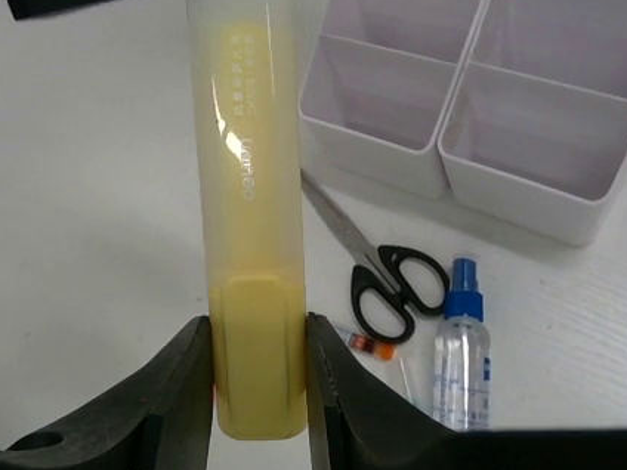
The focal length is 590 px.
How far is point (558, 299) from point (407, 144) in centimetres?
14.7

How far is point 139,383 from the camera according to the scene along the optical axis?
3.78 inches

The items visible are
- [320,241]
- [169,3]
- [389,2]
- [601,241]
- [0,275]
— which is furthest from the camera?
[169,3]

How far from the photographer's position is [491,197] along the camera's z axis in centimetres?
35.8

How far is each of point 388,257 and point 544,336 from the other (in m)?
0.107

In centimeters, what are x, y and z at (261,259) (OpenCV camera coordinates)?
(-1.2, 0.6, 13.5)

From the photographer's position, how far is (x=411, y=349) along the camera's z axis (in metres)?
0.373

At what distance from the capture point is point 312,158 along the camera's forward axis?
447 millimetres

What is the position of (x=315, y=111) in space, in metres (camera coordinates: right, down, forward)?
(0.001, -0.082, 0.395)

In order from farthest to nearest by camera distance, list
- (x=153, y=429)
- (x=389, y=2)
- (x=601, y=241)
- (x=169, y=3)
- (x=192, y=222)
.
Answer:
(x=169, y=3)
(x=192, y=222)
(x=389, y=2)
(x=601, y=241)
(x=153, y=429)

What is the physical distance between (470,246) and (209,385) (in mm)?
289

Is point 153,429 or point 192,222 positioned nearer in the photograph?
point 153,429

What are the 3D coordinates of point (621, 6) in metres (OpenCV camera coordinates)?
(0.156, -0.116, 0.306)

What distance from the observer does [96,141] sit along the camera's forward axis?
0.528 meters

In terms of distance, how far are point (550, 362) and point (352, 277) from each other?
0.434 ft

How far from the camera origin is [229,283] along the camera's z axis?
0.135 meters

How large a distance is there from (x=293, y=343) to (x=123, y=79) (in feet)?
1.561

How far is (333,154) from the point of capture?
41.5cm

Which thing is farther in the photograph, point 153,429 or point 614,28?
point 614,28

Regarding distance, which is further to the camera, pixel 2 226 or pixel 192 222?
pixel 2 226

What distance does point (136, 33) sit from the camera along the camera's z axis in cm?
56.2

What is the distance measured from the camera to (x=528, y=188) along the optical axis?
32.0cm

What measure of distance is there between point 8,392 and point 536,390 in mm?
401
